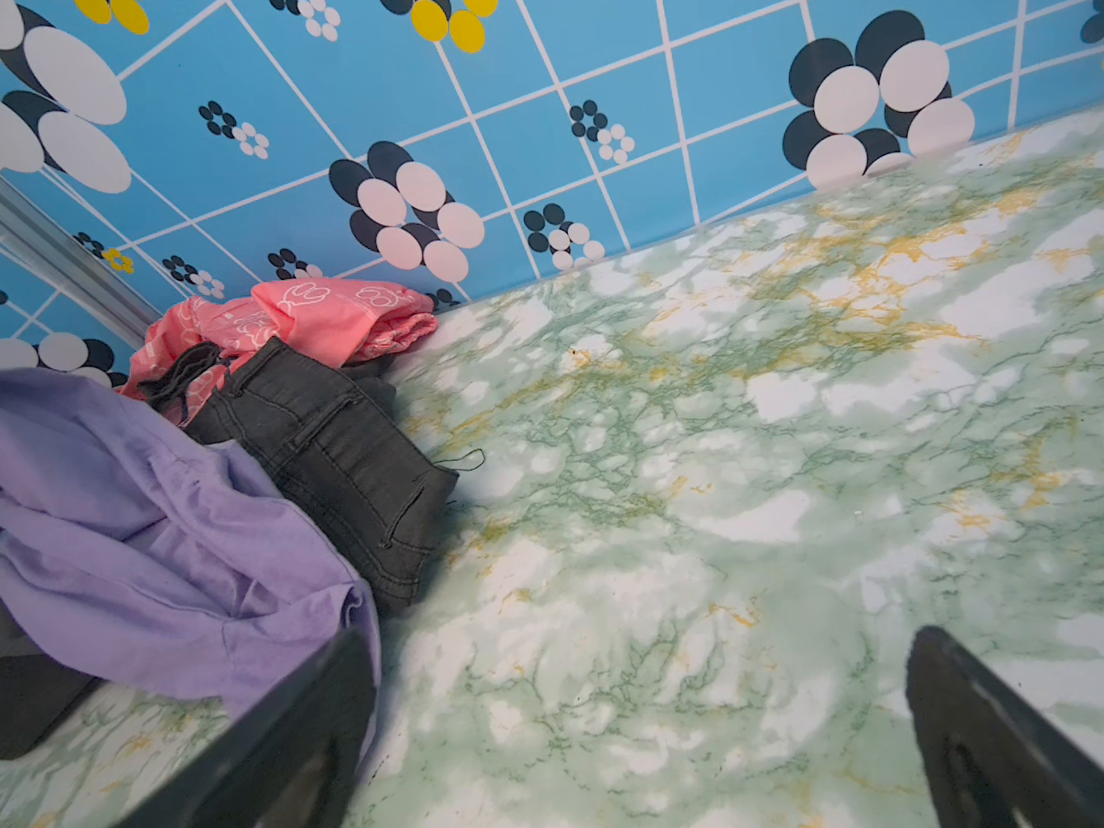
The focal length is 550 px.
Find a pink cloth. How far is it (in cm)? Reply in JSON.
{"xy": [343, 322], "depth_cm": 56.3}
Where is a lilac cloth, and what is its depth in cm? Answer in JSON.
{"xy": [167, 576], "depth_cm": 36.0}
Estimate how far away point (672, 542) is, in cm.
32.7
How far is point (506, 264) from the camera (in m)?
0.665
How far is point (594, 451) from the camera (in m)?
0.403
